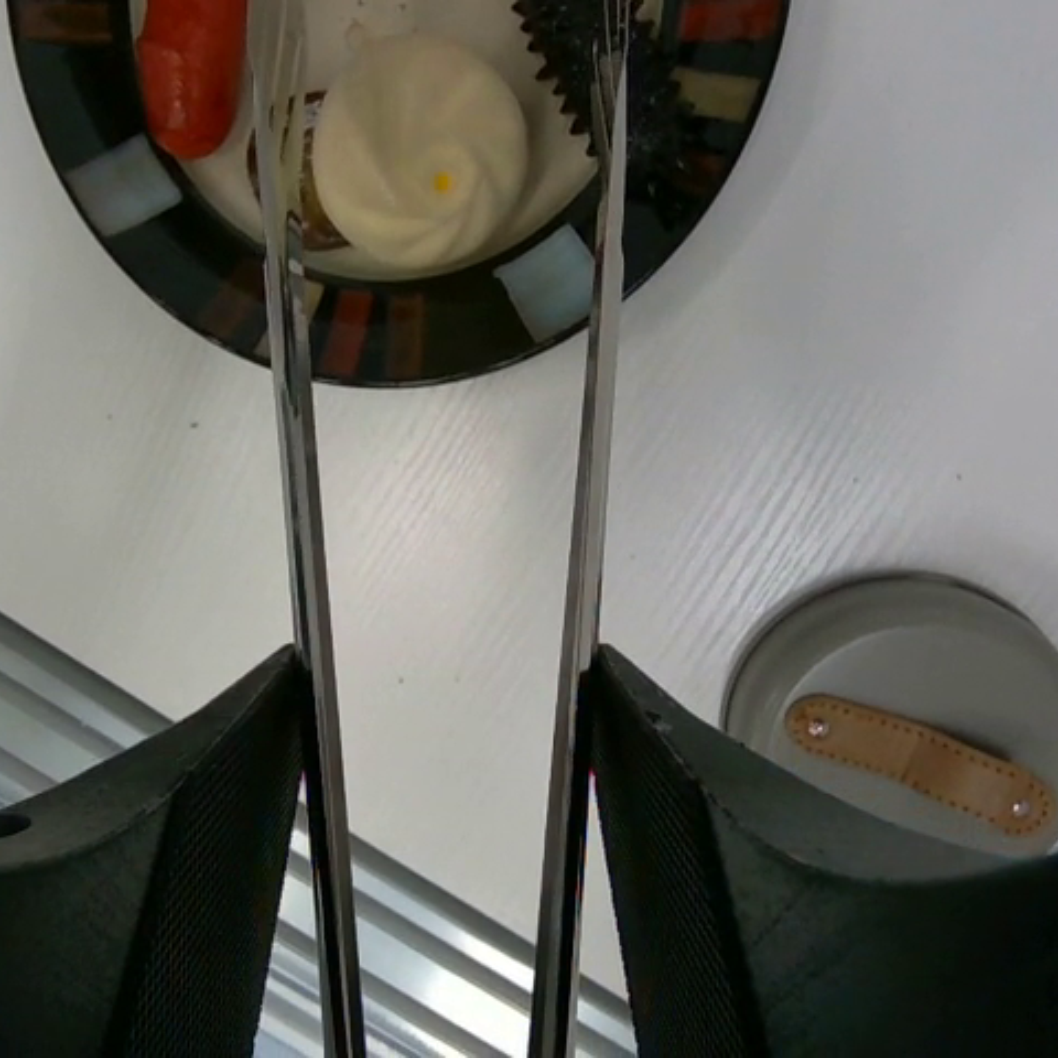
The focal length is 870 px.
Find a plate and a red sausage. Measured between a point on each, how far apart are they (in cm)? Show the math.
Plate: pixel (173, 221), depth ~ 26.6 cm
Red sausage: pixel (192, 38), depth ~ 24.1 cm
Offset across the image ~ 4.5 cm
Depth offset = 26.6 - 24.1 = 2.5 cm
Total distance = sqrt(offset across the image**2 + depth offset**2) = sqrt(4.5**2 + 2.5**2) = 5.1 cm
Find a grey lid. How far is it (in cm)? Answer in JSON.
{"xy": [922, 649], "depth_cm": 25.7}
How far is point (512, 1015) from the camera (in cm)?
33.2
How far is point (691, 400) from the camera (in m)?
0.273
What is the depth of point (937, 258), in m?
0.253
